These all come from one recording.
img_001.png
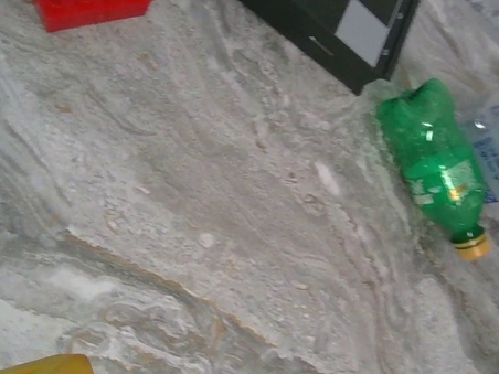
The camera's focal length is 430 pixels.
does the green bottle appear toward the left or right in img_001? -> Right
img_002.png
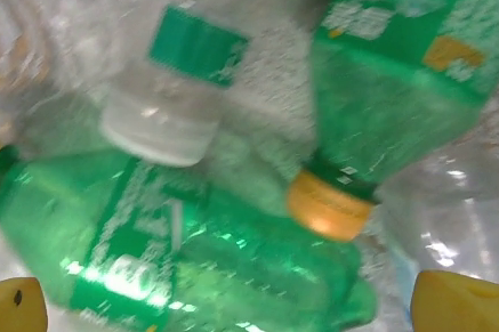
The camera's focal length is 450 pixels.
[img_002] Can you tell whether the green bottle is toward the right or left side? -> Left
